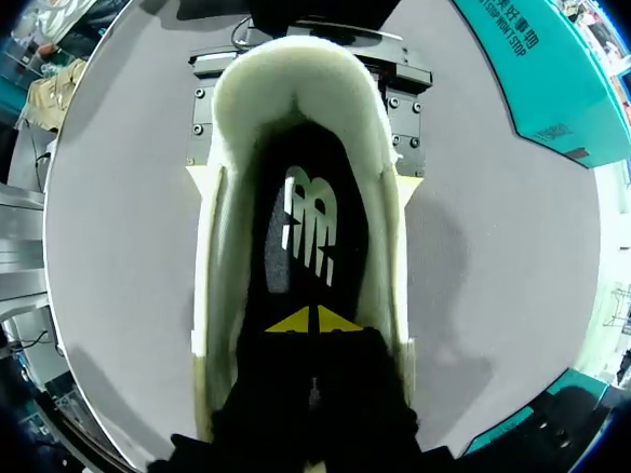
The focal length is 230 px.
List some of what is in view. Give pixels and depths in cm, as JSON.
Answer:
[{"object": "dark insole", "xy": [309, 230], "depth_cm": 11.4}]

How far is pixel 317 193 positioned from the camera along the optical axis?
0.111 m

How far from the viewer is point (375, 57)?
0.083 m

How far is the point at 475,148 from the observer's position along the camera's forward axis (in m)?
0.157

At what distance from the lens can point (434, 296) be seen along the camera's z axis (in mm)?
156

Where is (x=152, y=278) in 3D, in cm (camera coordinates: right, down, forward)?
(-13.4, 3.6, 15.2)

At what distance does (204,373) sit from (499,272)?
0.745ft

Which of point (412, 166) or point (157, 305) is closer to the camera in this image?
point (412, 166)

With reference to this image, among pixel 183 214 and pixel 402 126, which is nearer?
pixel 402 126

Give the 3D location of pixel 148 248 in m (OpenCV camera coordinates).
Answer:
(-0.137, 0.012, 0.152)

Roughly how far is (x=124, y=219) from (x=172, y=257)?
66 mm

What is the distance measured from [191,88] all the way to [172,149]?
0.063m

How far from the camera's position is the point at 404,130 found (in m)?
0.104

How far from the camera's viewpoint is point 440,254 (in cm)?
15.6

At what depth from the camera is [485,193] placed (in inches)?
6.19

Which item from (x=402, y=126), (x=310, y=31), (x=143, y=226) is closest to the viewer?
(x=310, y=31)

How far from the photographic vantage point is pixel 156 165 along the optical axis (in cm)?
15.2

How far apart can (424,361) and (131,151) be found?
0.321 metres
